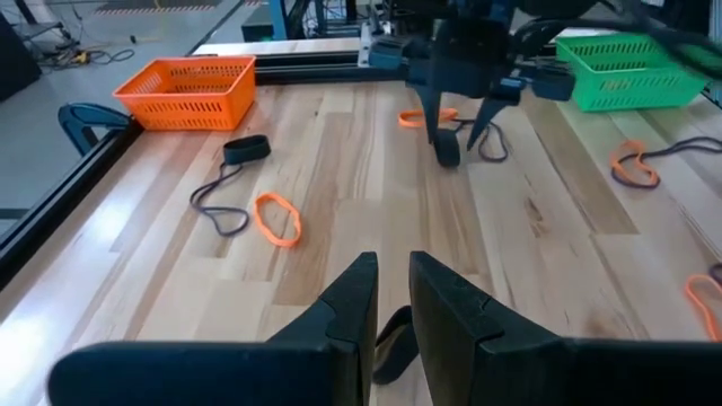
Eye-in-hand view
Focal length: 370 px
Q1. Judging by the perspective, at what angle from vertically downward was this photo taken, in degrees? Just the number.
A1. 47

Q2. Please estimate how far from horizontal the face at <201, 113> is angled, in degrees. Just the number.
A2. 82

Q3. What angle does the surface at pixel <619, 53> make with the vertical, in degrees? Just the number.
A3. 17

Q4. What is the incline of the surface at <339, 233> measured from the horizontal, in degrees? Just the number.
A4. 0

